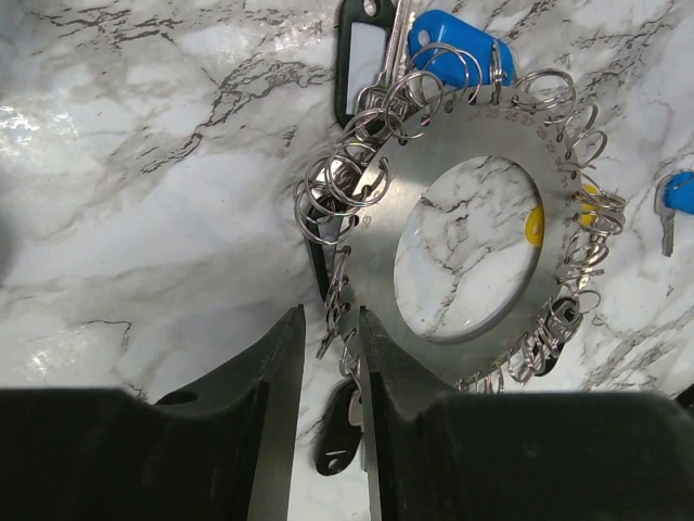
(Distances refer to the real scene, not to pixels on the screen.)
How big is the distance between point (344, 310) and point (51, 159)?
0.106m

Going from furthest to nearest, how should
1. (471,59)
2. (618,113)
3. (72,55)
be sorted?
(618,113) > (471,59) > (72,55)

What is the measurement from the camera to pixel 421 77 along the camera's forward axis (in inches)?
6.22

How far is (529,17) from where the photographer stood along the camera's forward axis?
0.172 meters

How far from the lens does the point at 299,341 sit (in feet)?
0.423

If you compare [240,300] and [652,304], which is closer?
[240,300]

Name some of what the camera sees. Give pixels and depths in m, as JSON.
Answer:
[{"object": "black-capped key", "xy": [339, 434], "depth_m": 0.190}, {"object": "disc", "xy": [455, 141], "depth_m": 0.165}]

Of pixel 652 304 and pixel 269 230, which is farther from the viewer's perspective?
pixel 652 304

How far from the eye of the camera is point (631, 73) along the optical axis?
206mm

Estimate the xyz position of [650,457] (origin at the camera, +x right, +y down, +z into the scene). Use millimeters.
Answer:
(22, 14, 31)

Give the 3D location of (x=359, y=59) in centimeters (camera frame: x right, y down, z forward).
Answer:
(0.3, -7.2, 14.7)

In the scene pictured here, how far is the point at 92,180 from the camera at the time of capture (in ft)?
0.412

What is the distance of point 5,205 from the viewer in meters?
0.119

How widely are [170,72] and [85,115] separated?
0.090 feet

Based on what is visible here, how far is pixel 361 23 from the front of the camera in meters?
0.144

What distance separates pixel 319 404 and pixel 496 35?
0.555 feet

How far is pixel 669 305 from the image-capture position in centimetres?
28.5

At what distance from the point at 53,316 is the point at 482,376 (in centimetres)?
18.5
